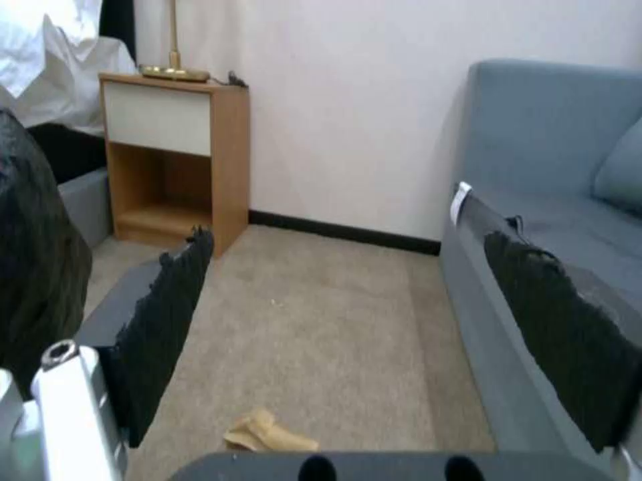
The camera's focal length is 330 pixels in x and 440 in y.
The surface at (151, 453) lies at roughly 565 mm from the camera.
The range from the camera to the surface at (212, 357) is 769 mm.
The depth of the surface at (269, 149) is 1370 mm.
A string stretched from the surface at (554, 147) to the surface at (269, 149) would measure 1019 mm.
